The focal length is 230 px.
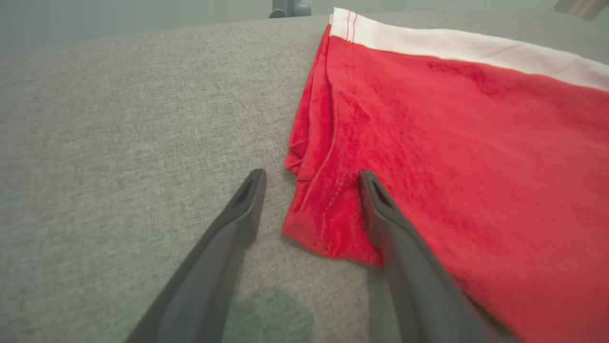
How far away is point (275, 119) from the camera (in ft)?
0.396

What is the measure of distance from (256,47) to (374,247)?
0.481ft

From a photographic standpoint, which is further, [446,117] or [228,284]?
[446,117]

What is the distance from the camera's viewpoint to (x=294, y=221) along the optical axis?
0.088m

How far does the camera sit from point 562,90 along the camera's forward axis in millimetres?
139

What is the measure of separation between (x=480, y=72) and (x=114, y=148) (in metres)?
0.209

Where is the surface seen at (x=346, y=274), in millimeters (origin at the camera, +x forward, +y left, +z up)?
(84, -15, -40)

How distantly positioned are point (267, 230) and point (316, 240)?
0.063ft

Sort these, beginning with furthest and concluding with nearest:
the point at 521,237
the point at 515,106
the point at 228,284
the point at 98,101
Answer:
the point at 515,106
the point at 98,101
the point at 521,237
the point at 228,284

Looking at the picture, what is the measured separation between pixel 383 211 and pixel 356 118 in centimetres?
5.3

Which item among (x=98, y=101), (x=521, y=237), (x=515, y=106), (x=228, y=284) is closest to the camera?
(x=228, y=284)

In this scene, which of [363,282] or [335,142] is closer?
[363,282]

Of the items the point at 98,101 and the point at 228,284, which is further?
the point at 98,101

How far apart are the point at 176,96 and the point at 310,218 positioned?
97 mm

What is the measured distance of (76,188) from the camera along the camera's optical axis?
89 mm

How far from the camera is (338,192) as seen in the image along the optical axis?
98mm

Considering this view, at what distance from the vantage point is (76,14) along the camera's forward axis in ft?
1.131

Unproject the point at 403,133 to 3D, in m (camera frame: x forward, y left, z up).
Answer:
(0.118, -0.051, 0.016)

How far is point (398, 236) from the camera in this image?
7.3cm

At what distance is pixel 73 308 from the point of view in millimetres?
68

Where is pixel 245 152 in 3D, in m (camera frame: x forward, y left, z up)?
(0.107, 0.027, 0.006)

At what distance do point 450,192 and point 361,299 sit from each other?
60mm

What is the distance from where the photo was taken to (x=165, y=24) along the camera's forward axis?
15.89 inches
